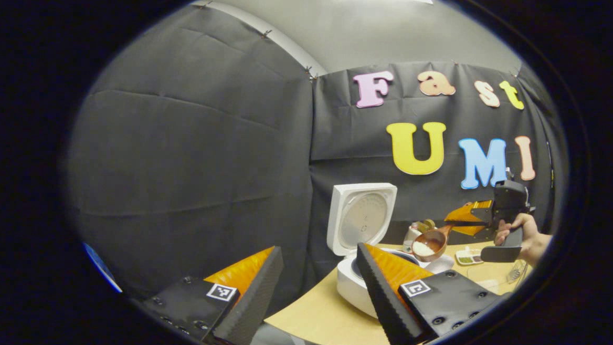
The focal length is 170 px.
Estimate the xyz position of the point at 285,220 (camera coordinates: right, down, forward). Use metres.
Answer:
(-0.121, 0.306, 0.897)

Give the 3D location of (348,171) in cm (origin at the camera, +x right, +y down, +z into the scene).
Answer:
(25.4, -0.4, 99.7)

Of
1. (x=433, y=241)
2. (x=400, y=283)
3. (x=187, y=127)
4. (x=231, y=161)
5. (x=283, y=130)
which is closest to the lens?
(x=400, y=283)

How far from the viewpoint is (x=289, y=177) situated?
965 millimetres

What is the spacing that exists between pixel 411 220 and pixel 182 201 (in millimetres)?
1046

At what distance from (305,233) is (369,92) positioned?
3.914ft

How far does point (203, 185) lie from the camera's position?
0.514 meters

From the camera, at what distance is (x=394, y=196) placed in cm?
51.9

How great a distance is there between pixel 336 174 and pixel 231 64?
3.037 feet

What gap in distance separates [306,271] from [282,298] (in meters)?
0.305

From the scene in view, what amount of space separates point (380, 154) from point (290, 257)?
0.882 m

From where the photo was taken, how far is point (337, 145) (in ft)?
3.500

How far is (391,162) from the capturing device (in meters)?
0.857

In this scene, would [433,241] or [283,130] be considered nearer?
[433,241]

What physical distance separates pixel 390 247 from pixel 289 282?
0.662 m

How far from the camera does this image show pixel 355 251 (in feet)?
1.657

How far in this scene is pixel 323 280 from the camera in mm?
490

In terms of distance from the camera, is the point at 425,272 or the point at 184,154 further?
the point at 184,154

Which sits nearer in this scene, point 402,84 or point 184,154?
point 184,154

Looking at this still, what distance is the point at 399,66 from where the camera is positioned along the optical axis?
0.857m

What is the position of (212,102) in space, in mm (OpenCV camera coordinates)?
(-372, -306, 526)

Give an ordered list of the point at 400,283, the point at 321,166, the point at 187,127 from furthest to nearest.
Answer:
1. the point at 321,166
2. the point at 187,127
3. the point at 400,283

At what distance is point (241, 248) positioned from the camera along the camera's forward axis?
621 millimetres
